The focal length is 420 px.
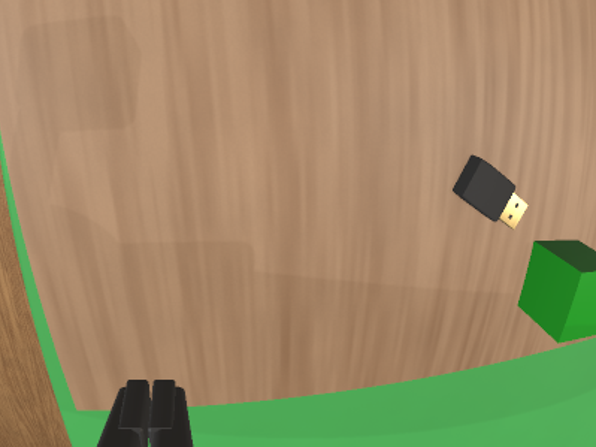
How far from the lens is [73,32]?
0.360 ft

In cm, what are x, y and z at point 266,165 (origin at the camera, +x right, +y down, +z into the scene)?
(-1.0, -1.9, 13.8)

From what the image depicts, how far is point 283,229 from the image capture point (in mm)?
146

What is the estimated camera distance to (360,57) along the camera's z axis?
0.133 m

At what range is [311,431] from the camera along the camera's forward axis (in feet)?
0.602

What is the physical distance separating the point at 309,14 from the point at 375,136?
46 millimetres

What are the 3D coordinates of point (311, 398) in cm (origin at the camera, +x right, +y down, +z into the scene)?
(0.8, 7.6, 17.6)

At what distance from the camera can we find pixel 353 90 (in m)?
0.136

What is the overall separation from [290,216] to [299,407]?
89mm

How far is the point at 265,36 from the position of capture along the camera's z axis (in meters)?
0.124

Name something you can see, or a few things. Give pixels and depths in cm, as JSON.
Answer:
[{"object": "plug", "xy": [489, 192], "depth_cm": 15.0}, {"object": "cube", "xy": [568, 289], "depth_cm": 15.0}]

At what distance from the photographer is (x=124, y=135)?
0.124 m

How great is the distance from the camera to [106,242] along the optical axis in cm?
13.4
